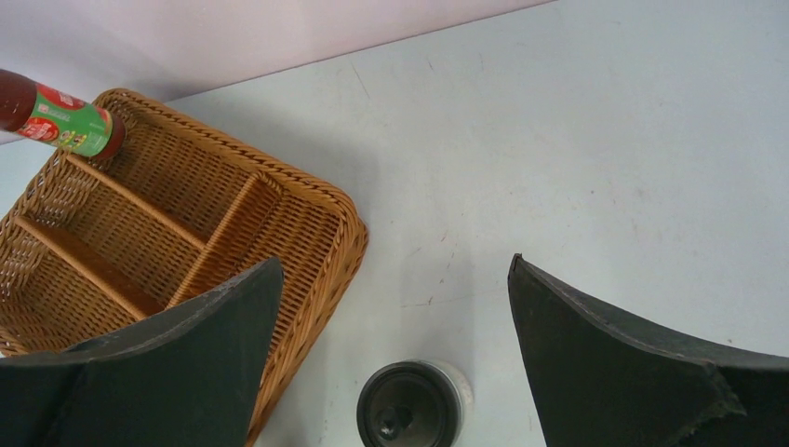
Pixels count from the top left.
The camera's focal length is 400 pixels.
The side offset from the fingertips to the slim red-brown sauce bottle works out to three hundred twenty millimetres left.
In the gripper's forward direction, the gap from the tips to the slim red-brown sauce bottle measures two hundred thirty millimetres.
